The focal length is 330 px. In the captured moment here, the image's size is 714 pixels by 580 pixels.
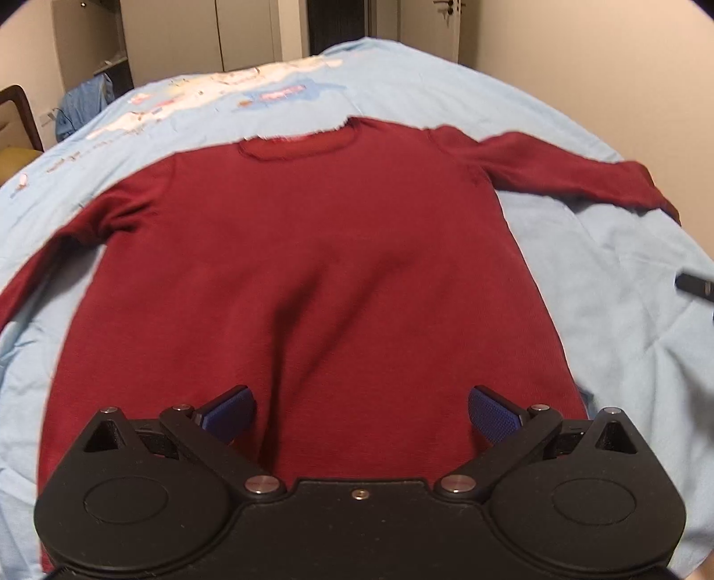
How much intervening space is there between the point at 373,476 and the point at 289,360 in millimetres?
76

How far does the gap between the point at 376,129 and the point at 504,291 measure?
1.039 feet

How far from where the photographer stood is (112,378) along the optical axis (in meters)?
0.179

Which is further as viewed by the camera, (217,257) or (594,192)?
(594,192)

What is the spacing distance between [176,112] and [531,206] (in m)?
0.937

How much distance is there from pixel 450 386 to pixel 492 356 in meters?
0.033

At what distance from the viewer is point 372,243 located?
24.3 centimetres

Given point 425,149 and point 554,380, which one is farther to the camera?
point 425,149

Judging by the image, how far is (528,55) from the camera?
1.413 metres

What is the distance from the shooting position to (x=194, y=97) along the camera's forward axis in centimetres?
84.9

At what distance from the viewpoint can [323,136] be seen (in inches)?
16.44

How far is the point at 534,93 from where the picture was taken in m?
1.528

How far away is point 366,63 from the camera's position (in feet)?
2.863

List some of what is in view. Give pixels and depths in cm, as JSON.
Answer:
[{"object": "dark red sweater", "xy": [308, 276], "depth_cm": 21.0}, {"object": "light blue bedspread", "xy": [615, 313], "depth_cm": 22.0}]

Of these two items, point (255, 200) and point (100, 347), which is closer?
point (100, 347)

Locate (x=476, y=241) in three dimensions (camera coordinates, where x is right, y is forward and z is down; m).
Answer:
(0.089, 0.252, -0.053)

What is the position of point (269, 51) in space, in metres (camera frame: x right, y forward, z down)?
(-0.769, 2.022, -2.080)

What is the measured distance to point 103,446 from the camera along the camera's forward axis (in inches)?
2.71
